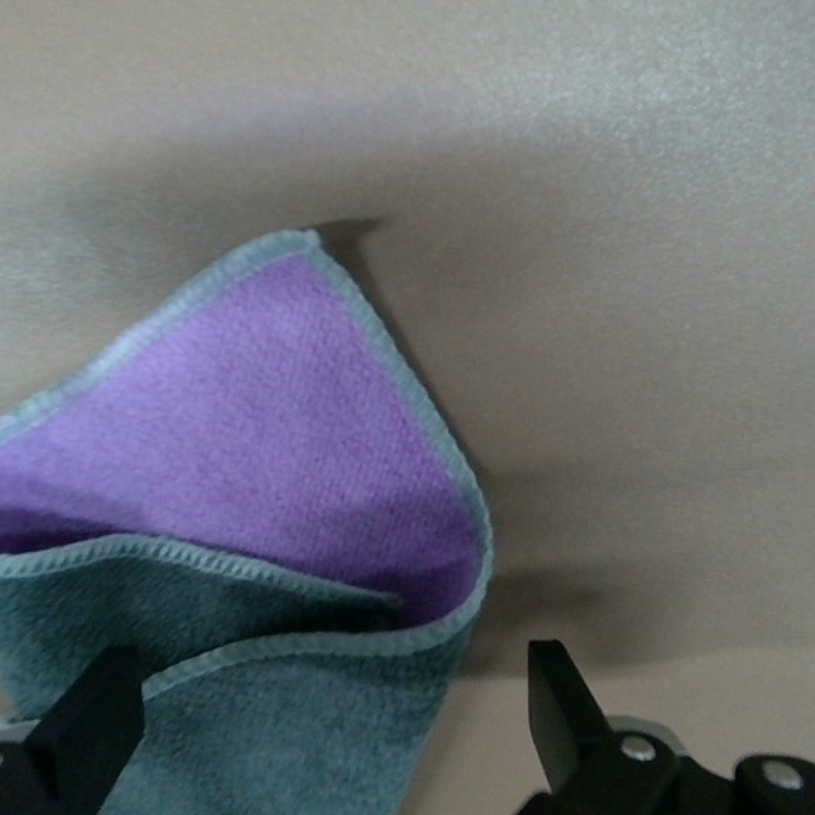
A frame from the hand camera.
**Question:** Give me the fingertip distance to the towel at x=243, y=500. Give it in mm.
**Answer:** 46 millimetres

